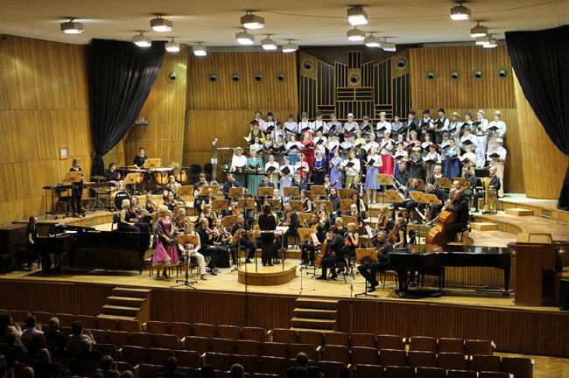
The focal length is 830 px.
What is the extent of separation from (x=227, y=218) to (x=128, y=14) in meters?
4.10

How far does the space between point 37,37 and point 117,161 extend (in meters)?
4.18

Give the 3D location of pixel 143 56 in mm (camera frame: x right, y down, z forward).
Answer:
(-3530, -3311, 20641)

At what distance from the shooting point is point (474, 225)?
17406mm

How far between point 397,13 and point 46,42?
28.6 ft

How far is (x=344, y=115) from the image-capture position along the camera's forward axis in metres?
23.1

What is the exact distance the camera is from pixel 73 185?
58.9ft

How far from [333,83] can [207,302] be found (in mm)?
10400

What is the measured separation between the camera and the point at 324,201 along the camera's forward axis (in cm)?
1639

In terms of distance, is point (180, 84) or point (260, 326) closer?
point (260, 326)

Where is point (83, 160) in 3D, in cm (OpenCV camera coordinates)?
(-490, -69, 2017)

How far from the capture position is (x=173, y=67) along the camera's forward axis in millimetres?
22406

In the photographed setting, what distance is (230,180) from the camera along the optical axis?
18875mm

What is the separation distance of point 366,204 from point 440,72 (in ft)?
16.9

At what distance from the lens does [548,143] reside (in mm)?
18422

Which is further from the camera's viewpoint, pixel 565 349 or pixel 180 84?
pixel 180 84

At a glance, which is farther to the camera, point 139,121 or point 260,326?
point 139,121

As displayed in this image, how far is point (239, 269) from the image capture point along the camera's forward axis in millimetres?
14969

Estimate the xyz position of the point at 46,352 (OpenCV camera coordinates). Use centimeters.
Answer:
(-268, 184, 931)

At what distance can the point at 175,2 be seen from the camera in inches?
508

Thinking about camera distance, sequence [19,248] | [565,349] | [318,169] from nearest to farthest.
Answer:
[565,349]
[19,248]
[318,169]

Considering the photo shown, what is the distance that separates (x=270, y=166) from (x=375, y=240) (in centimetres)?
512

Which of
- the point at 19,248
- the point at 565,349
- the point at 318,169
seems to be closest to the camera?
the point at 565,349
